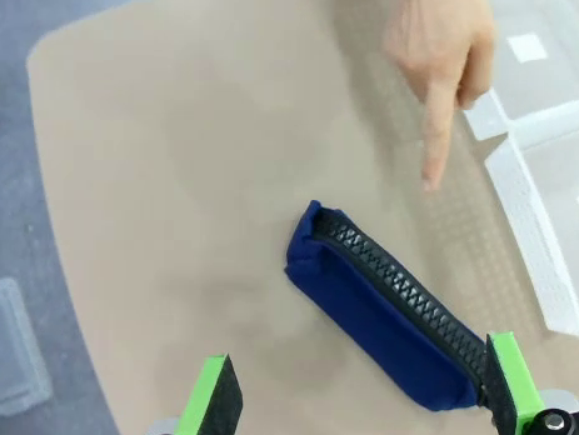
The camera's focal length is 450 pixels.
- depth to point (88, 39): 441 mm
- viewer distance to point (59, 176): 409 mm
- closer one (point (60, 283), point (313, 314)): point (313, 314)
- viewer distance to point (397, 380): 383 mm
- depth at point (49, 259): 1244 mm
